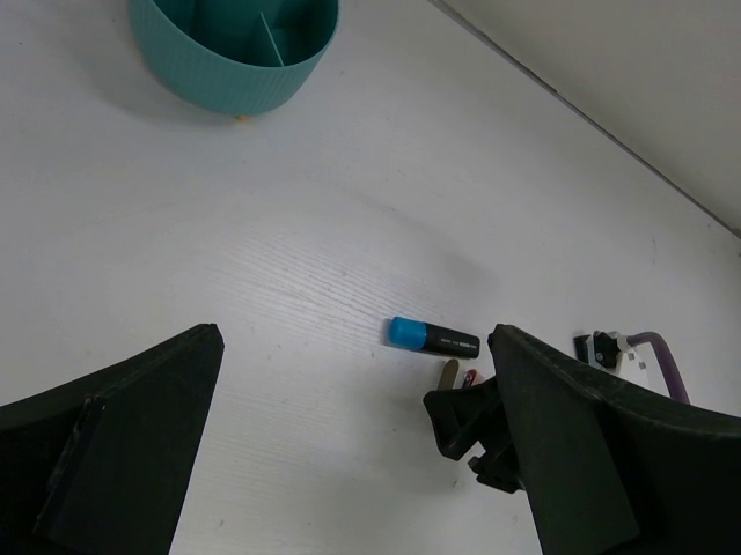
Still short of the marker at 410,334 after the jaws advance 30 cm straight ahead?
no
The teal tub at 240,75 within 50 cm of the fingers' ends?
yes
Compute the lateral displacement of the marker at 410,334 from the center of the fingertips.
4.1 cm to the right
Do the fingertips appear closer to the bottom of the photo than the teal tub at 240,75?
yes
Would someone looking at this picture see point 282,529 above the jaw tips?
no
